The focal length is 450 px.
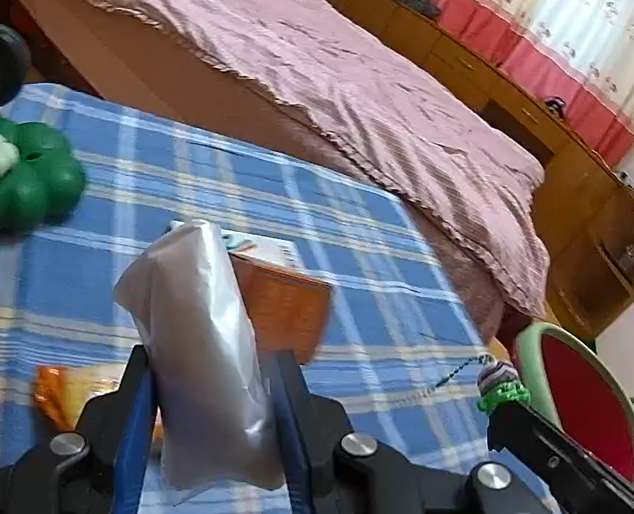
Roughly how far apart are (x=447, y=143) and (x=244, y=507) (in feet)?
3.723

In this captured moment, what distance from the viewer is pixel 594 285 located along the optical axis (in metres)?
2.300

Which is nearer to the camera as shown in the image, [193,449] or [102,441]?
[102,441]

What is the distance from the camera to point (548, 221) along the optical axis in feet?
8.974

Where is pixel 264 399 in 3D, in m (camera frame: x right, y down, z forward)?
(-0.012, 0.034, 0.104)

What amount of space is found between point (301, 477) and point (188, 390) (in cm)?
3.7

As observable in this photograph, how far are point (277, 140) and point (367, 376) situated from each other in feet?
2.286

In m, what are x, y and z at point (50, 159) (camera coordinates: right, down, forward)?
(-0.152, -0.057, 0.224)

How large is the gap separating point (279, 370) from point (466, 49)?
3.264 meters

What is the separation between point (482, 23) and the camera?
2824mm

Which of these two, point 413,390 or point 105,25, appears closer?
point 413,390

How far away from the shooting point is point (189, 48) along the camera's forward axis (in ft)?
3.064

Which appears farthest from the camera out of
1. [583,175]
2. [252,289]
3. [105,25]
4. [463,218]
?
[583,175]

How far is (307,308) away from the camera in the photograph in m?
0.220

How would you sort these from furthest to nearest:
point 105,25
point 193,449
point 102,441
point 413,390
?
point 105,25 > point 413,390 > point 193,449 > point 102,441

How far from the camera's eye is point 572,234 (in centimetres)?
257.1

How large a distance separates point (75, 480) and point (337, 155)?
2.747 ft

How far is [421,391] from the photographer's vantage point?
304 millimetres

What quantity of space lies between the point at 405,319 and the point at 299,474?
0.287 metres

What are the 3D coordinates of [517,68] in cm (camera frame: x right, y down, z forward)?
(154.5, -134.0, 289.5)

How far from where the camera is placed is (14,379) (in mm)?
156

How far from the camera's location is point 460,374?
34.4 centimetres

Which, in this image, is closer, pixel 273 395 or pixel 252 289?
pixel 273 395
